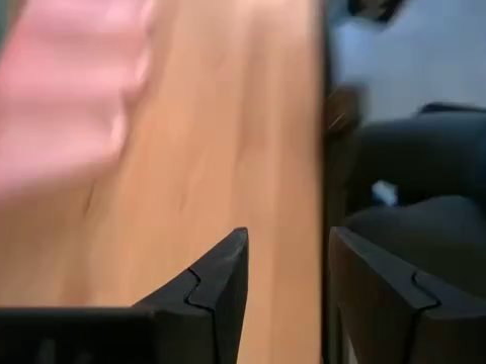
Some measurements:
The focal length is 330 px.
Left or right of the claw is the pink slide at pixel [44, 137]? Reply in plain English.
Left!
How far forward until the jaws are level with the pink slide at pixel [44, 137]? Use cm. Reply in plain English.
22.3 cm.
